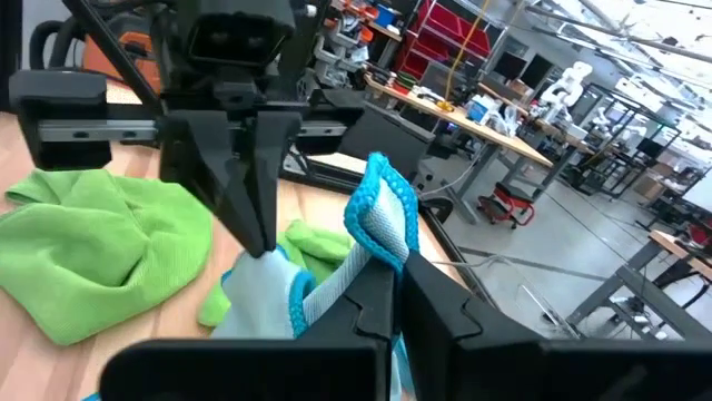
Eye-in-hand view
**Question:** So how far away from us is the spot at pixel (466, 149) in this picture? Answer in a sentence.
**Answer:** The distance from the camera to the spot at pixel (466, 149) is 4.10 m.

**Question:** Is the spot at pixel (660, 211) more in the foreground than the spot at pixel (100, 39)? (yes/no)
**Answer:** No

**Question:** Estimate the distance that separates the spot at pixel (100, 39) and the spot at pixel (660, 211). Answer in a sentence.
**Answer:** In the real scene, the spot at pixel (100, 39) and the spot at pixel (660, 211) are separated by 6.26 m, point to point.

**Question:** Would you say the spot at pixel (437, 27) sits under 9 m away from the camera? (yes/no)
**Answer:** Yes

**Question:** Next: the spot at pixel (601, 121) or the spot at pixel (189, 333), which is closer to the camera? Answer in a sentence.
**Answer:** From the camera's viewpoint, the closer of the spot at pixel (601, 121) and the spot at pixel (189, 333) is the spot at pixel (189, 333).

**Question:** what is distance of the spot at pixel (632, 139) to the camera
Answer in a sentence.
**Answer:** The range from the camera to the spot at pixel (632, 139) is 4.90 m.

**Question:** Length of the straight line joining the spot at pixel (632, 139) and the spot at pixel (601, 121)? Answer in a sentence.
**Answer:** The vector from the spot at pixel (632, 139) to the spot at pixel (601, 121) has a length of 0.46 m.

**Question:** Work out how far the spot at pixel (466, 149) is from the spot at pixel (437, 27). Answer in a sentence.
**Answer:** distance from the spot at pixel (466, 149) to the spot at pixel (437, 27) is roughly 1.72 m

